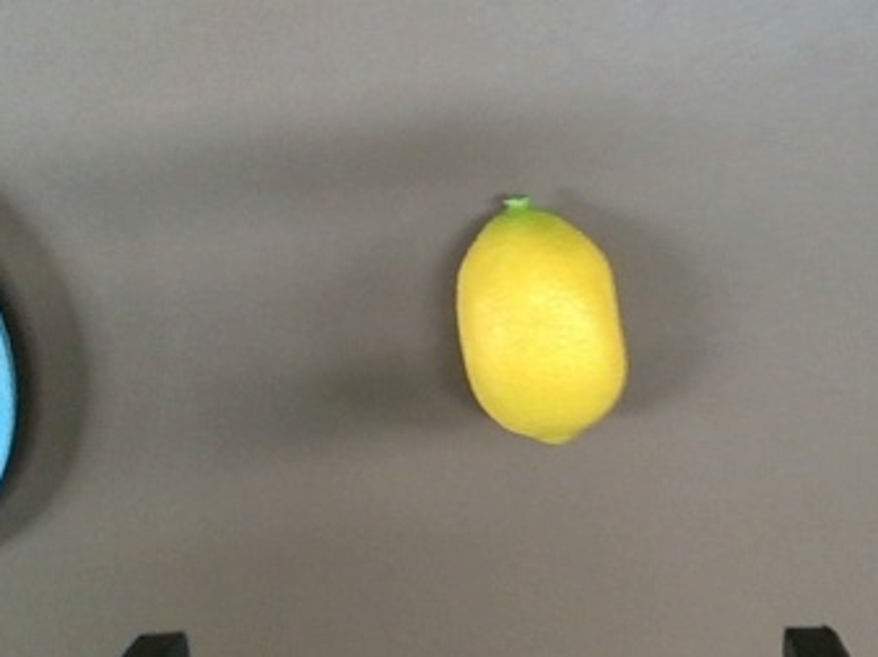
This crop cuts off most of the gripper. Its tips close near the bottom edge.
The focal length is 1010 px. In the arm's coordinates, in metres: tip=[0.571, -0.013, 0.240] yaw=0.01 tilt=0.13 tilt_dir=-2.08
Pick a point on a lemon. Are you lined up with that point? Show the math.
Lemon: at (541, 338)
Going straight down, the gripper lands at: (554, 328)
Error right in the picture ≈ -0.004 m
Error up in the picture ≈ -0.003 m
Picture right, in the arm's axes = (cos(yaw), sin(yaw)) = (cos(0.01), sin(0.01)) = (1.000, 0.010)
Picture up, in the arm's axes = (-sin(yaw), cos(yaw)) = (-0.010, 1.000)
Move = error right · picture right + error up · picture up = -0.004 · (1.000, 0.010) + (-0.003) · (-0.010, 1.000) = (-0.004, -0.003) m
Goal = tip + move = (0.571, -0.013) + (-0.004, -0.003) = (0.567, -0.016) m
Distance to move = √((-0.004)² + (-0.003)²) = 0.005 m
Lined up (within 0.02 m)? 0.005 < 0.02, so yes
